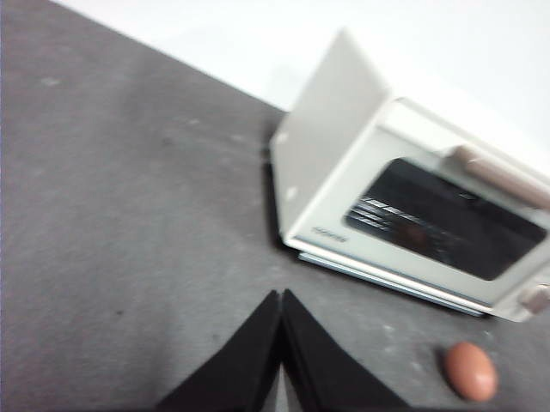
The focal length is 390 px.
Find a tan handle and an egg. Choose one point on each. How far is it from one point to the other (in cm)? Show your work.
Tan handle: at (476, 165), depth ≈ 31.8 cm
Egg: at (470, 371), depth ≈ 39.2 cm
Offset in the image plane ≈ 20.1 cm
Depth offset = 39.2 − 31.8 = 7.4 cm
Straight-line distance = √(offset in the image plane² + depth offset²) = √(20.1² + 7.4²) = 21.4 cm
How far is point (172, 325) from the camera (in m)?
0.294
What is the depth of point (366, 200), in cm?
36.9
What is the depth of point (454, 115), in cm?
32.5
